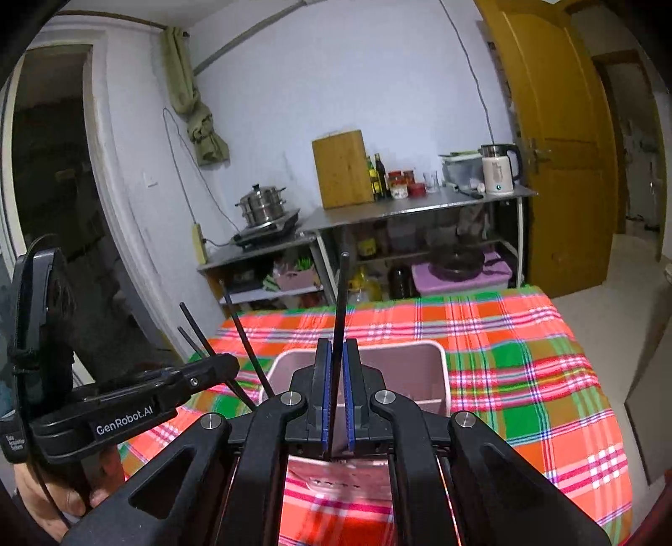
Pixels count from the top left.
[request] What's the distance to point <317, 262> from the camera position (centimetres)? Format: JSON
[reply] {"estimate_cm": 127.4}
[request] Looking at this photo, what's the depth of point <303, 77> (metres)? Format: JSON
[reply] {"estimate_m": 1.209}
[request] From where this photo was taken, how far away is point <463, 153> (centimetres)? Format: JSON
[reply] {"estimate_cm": 113.1}
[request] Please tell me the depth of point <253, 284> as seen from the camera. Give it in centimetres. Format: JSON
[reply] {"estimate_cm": 148.3}
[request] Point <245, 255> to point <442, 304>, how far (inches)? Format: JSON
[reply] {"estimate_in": 41.9}
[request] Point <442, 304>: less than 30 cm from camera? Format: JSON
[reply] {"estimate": false}
